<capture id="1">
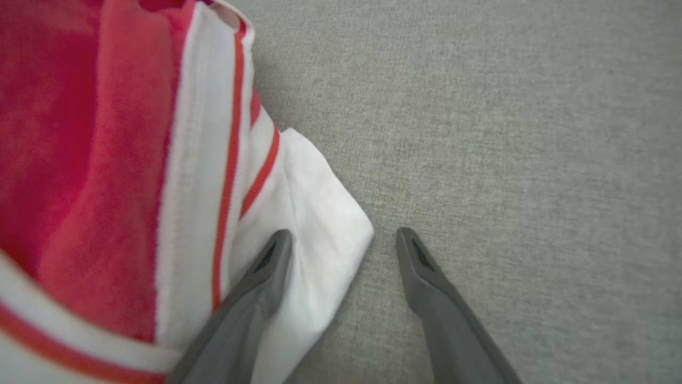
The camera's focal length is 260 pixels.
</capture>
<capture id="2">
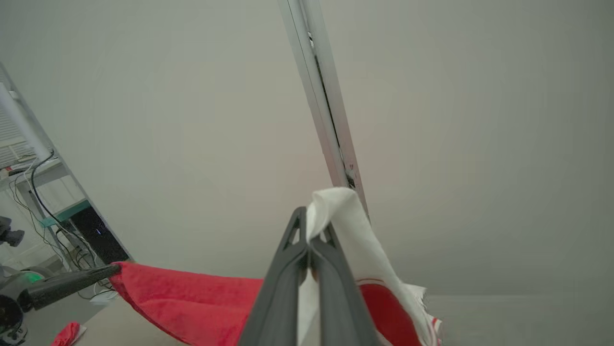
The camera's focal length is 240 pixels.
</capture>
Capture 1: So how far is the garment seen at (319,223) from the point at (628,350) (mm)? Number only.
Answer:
99
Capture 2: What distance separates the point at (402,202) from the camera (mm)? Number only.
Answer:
548
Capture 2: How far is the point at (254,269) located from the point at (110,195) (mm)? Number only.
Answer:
527
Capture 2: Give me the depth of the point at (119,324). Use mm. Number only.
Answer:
557
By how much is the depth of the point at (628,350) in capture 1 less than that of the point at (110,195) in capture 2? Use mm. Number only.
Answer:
685
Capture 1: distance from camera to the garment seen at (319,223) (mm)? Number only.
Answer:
97
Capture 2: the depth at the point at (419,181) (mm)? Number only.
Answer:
513
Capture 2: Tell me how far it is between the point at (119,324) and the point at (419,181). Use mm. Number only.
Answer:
781
